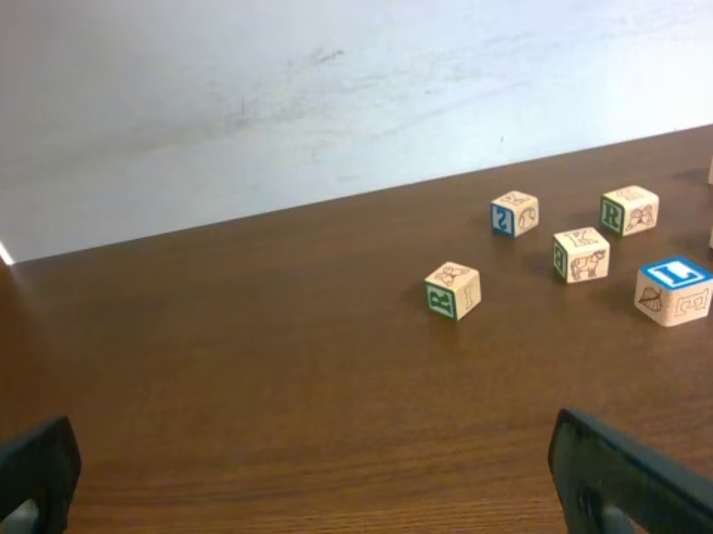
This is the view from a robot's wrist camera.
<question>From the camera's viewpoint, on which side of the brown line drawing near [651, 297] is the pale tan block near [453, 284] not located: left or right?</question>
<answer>right</answer>
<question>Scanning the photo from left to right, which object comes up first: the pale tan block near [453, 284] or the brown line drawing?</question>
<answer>the pale tan block</answer>
